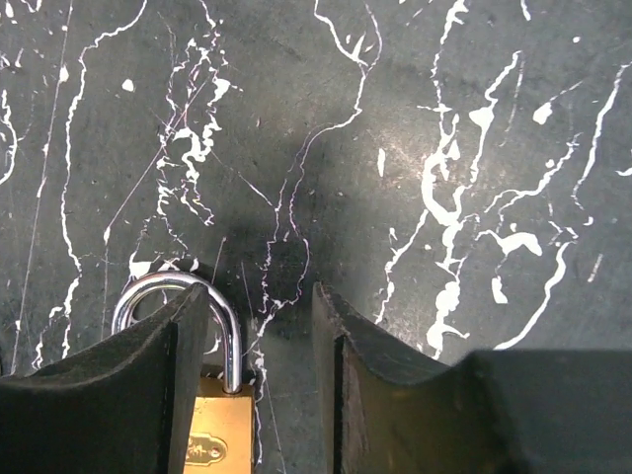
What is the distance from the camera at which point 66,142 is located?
0.546ft

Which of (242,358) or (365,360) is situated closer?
(365,360)

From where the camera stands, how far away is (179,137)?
0.543 feet

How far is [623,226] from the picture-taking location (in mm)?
170

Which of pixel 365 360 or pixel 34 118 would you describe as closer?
pixel 365 360

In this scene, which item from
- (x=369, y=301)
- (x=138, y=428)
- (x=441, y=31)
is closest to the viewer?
(x=138, y=428)

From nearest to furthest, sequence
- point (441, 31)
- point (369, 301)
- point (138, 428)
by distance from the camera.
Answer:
1. point (138, 428)
2. point (441, 31)
3. point (369, 301)

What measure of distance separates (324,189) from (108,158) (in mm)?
88

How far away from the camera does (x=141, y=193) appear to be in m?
0.170

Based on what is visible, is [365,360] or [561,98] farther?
[561,98]

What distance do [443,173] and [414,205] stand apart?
1.6 cm

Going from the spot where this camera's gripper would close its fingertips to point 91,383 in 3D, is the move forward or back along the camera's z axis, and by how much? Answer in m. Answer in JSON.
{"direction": "back", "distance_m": 0.091}

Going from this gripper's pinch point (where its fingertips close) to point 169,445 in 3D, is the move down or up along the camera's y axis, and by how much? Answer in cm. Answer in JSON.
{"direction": "down", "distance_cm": 2.7}

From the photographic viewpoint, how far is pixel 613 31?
0.513ft

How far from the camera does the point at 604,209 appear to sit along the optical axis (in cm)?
16.8

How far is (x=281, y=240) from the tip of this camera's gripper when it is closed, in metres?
0.031

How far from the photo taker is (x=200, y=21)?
6.18 inches

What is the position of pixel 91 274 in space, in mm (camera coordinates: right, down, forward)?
(-97, 16, 177)

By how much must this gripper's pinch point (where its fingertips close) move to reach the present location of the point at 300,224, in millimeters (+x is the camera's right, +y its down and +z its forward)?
(14, -24, 24)

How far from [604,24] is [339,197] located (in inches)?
4.26

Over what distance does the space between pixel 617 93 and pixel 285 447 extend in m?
0.192

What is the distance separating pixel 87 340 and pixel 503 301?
0.178 metres

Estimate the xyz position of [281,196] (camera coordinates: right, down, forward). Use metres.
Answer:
(-0.014, -0.016, 0.169)

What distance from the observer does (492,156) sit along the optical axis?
16.5cm

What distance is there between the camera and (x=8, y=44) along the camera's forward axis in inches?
6.27

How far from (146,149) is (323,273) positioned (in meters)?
0.087

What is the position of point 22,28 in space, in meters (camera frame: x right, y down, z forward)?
(-0.115, -0.082, 0.158)
